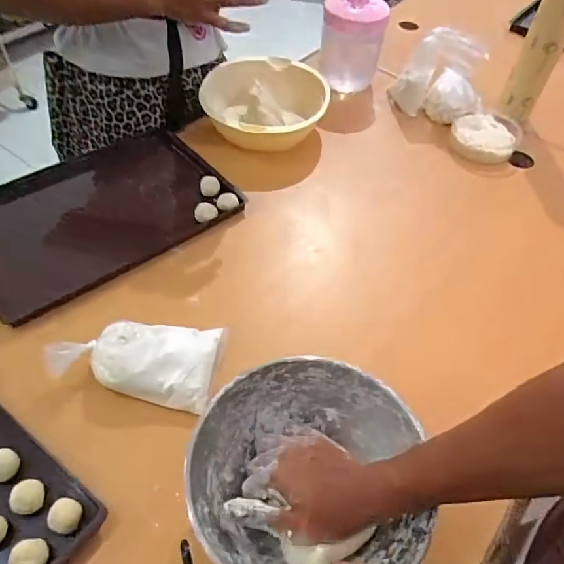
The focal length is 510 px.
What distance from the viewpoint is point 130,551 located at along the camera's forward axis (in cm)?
46.9

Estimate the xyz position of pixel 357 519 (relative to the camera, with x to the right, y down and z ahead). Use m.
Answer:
(0.065, 0.204, 0.434)

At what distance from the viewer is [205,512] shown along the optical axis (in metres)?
0.449

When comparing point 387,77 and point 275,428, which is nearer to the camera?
point 275,428

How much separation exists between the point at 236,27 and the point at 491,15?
1156 millimetres

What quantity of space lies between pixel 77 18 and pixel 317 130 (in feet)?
1.372

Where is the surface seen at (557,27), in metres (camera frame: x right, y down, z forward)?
(0.472, -0.437, 0.868)

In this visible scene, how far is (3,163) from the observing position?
1.967 metres

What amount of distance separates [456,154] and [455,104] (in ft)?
0.333

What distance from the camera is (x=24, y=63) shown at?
2049 mm

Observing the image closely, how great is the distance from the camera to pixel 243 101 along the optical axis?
89.2cm

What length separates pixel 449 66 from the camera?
0.945 meters

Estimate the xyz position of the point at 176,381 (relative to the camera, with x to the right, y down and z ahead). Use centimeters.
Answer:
(-11.6, 10.9, 55.4)

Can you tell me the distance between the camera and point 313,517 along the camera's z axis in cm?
44.2

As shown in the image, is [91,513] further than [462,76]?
No

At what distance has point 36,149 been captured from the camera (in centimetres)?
203.6

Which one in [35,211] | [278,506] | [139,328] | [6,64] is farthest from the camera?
[6,64]

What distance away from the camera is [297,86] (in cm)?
91.5

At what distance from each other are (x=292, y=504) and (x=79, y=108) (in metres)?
0.722

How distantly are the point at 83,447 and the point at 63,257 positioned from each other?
34.7 cm

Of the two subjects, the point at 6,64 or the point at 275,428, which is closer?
the point at 275,428

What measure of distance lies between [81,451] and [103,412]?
1.97 inches

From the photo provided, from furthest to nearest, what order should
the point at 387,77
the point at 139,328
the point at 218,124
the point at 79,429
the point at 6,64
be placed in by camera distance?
the point at 6,64 → the point at 387,77 → the point at 218,124 → the point at 139,328 → the point at 79,429
